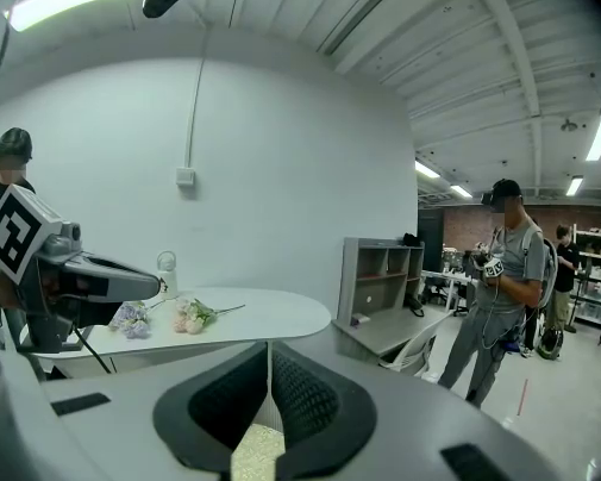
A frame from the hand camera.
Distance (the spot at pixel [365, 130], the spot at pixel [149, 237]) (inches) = 64.7
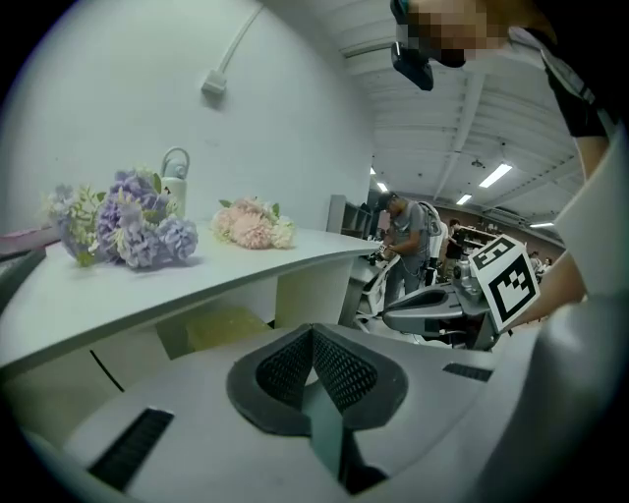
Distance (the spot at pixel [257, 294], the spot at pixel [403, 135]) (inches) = 126.1
